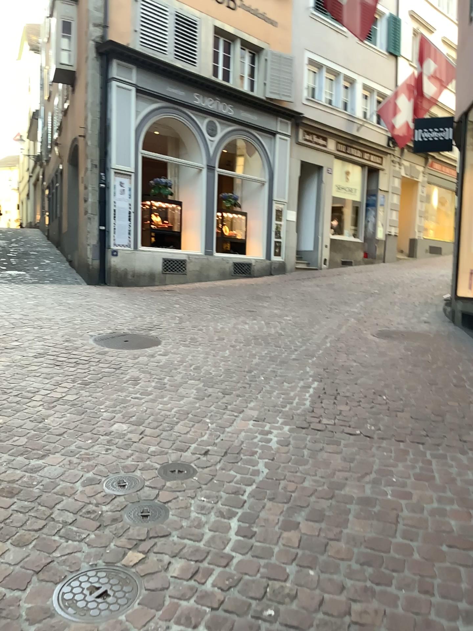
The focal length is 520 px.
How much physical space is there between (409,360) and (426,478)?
245cm

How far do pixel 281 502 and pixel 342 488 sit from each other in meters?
0.34

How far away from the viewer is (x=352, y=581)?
188 centimetres

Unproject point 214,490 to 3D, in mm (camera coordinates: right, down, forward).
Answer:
(-102, 876, 2527)

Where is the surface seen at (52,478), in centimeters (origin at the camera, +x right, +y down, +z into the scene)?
(-90, 83, 256)

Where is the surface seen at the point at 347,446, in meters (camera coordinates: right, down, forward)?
(0.65, 0.80, 3.03)

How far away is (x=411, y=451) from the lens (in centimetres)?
295

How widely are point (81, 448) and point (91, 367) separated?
153 centimetres

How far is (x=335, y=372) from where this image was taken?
181 inches

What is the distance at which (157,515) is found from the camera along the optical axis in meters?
2.31

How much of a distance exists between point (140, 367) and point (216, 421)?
128 centimetres

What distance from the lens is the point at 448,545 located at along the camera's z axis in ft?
6.88

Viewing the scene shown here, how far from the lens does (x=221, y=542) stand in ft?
6.95

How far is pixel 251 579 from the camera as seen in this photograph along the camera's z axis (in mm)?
1896

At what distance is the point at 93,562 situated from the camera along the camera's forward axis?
1.99 meters

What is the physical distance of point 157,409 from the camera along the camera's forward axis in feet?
11.7

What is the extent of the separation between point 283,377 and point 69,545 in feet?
8.62
